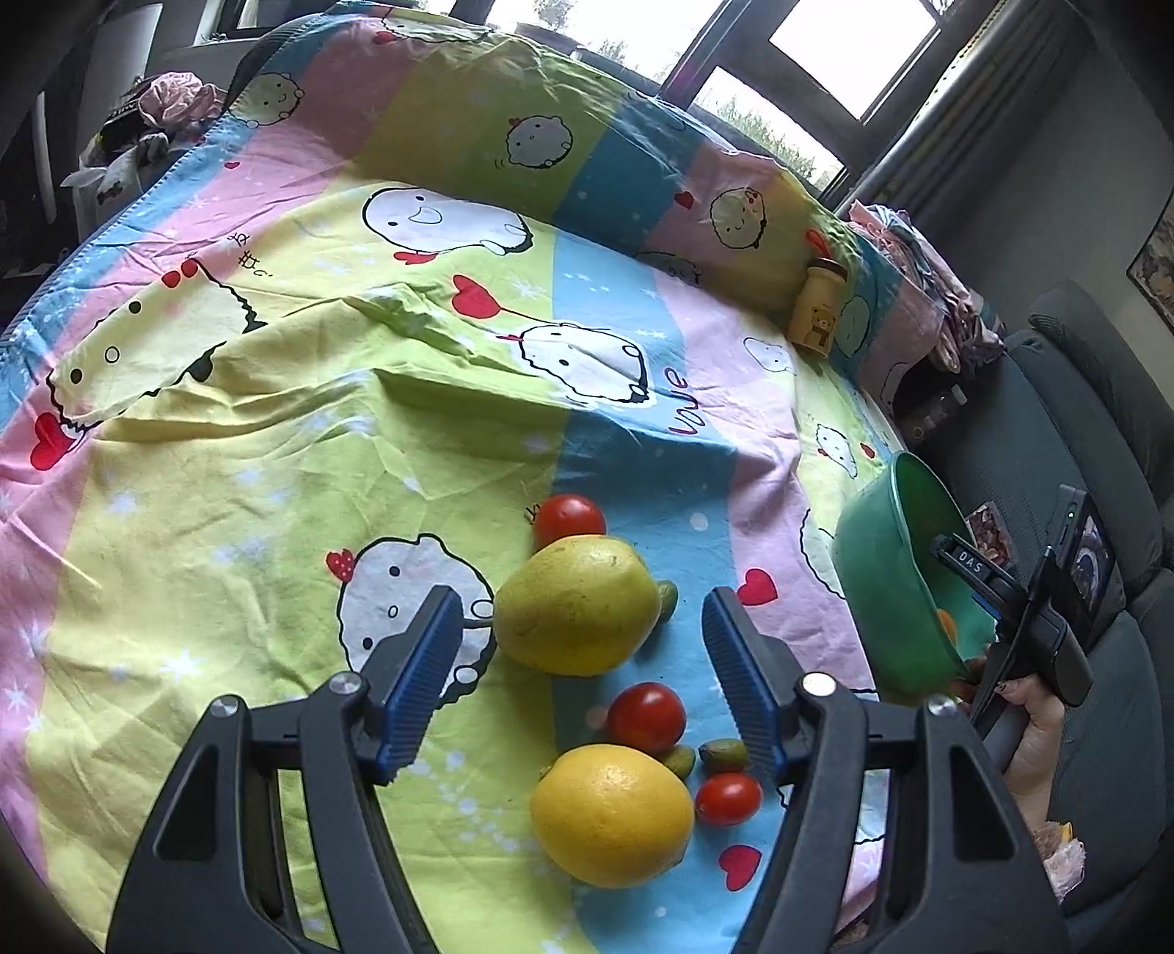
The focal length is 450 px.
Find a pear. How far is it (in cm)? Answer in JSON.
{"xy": [577, 606], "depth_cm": 14.4}
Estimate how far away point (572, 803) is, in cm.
10.9
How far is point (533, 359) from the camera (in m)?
0.26
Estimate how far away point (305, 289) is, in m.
0.23
